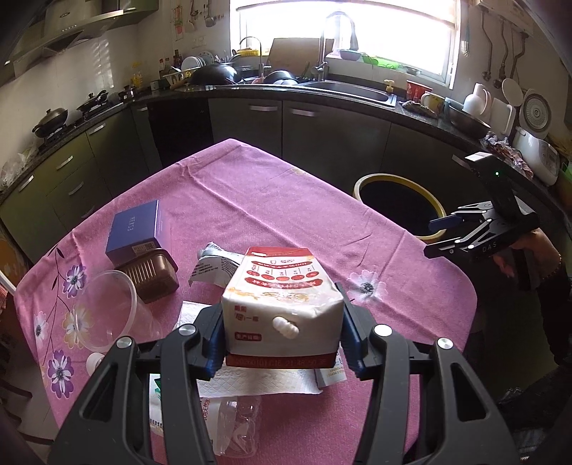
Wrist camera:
Query: How far away does the blue box at (134,229) sit from the point where this was shot? I need it in m.
Result: ~0.229 m
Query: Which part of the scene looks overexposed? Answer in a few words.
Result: The window
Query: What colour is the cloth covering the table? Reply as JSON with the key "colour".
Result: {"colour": "pink"}
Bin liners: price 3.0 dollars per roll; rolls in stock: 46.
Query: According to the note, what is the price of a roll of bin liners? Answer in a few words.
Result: 3.0 dollars per roll
Query: From this vantage point, how far off is the pink tablecloth at (257,200)? I need it in m.
Result: ~0.351 m
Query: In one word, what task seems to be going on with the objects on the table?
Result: Tidying
Query: What margin of depth does point (339,126) have over the brown tray at (150,275)? I need it in m.
Result: ~0.508 m
